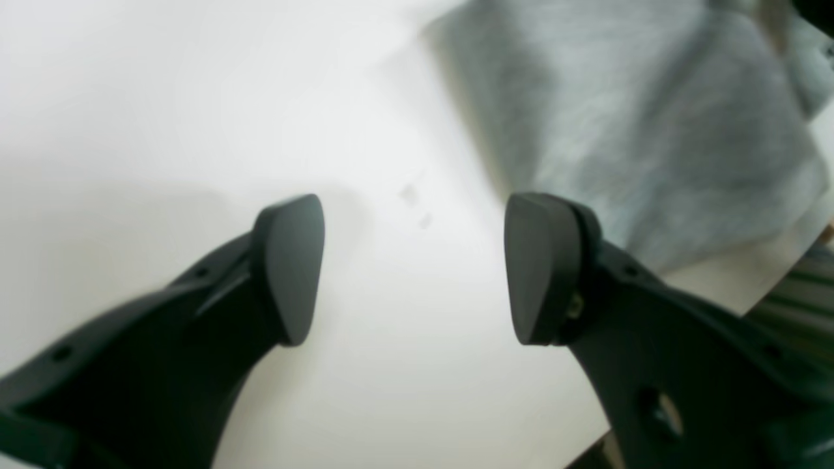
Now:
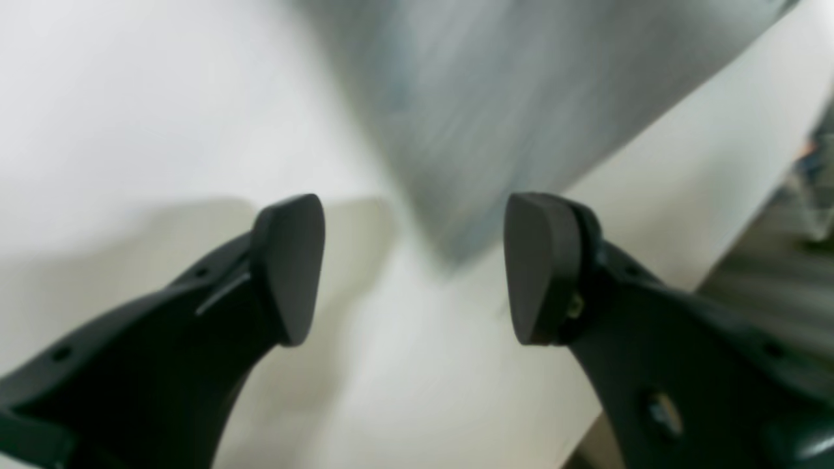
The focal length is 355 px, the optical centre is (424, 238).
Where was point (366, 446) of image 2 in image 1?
[478, 329]
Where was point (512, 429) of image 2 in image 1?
hidden
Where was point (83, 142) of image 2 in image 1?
[328, 18]
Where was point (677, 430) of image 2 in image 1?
on the gripper
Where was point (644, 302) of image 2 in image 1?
on the gripper
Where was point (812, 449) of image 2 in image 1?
on the gripper
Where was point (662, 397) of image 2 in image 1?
on the gripper
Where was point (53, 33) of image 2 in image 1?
out of view
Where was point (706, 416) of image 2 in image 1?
on the gripper
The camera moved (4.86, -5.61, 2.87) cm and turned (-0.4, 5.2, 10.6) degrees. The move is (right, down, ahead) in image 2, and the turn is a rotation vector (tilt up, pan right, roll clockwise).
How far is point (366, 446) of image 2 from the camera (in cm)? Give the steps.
Same point in image 1: (478, 329)
Lens distortion: small
With the camera's turn undone = (478, 329) rotated by (0.4, -5.2, -10.6) degrees = (461, 317)
Shift in y = 317 - 446 = -129 px
Pixels from centre = 317 - 238 = 79 px
Depth = (focal length * move down - pixels from centre * move ahead) / shift = (355 * (-5.61) - 79 * 2.87) / (-129) = (-1991.55 - 226.73) / (-129) = -2218.28 / (-129) = 17.2 cm
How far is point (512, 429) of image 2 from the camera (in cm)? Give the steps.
Same point in image 1: hidden, so can't triangulate
Estimated depth ~ 19.2 cm
